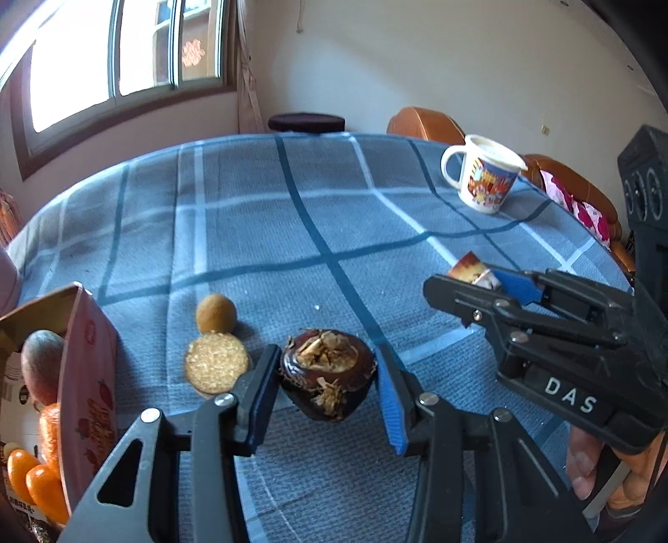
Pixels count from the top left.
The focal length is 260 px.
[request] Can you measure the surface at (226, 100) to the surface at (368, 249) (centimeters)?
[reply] 213.8
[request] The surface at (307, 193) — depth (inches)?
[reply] 10.9
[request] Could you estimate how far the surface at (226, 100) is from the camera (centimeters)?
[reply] 153.7
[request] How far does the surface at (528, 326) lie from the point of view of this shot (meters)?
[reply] 0.074
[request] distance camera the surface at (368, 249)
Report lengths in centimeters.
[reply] 22.4
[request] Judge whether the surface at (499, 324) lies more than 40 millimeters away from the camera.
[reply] yes
